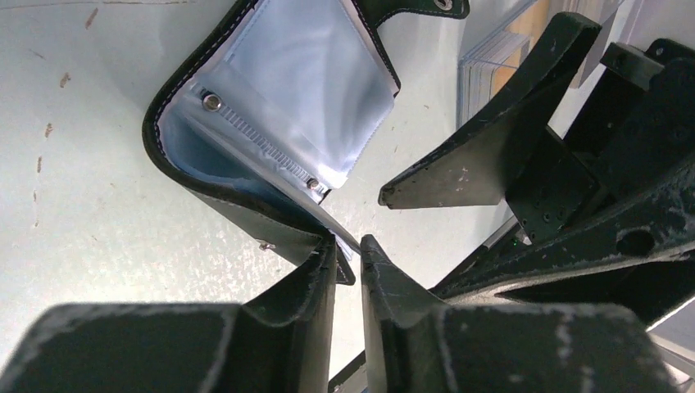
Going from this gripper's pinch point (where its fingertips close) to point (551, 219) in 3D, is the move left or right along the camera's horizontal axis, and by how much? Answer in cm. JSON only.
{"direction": "right", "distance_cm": 10.0}

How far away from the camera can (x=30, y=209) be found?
10.7 centimetres

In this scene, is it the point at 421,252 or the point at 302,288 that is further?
the point at 421,252

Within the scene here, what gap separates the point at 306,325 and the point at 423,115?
0.690 feet

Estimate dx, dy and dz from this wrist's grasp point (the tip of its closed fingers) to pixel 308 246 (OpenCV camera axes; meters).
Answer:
(-0.015, 0.001, -0.008)

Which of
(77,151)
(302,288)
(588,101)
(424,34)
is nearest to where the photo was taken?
(302,288)

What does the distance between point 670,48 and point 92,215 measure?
0.220m

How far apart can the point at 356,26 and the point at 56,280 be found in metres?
0.155

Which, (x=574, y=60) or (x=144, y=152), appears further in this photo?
(x=574, y=60)

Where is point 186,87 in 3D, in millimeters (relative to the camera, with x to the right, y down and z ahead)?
(-57, -38, 123)

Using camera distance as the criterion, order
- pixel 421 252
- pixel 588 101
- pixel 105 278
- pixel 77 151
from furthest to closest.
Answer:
pixel 421 252, pixel 588 101, pixel 105 278, pixel 77 151

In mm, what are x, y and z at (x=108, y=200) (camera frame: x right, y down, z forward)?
(-85, 1, 122)

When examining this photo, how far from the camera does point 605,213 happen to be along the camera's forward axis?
0.373ft

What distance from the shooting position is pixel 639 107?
0.427ft

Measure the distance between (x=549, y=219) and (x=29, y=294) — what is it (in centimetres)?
21.3

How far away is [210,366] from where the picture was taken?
0.031 meters

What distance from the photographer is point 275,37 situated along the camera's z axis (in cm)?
13.7

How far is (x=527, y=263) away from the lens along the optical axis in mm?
121

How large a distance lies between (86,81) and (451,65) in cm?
21.3

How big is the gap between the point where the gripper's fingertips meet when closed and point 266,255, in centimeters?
6.2

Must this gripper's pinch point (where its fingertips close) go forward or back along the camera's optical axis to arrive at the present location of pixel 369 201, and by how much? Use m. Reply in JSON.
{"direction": "forward", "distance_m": 0.095}

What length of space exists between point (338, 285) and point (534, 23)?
0.276 metres

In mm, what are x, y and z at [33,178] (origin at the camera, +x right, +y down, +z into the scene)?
(-95, -5, 105)

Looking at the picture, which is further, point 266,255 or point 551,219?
point 266,255

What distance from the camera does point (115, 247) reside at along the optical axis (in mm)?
131

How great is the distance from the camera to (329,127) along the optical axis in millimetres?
174

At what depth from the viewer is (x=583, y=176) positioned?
15.3cm
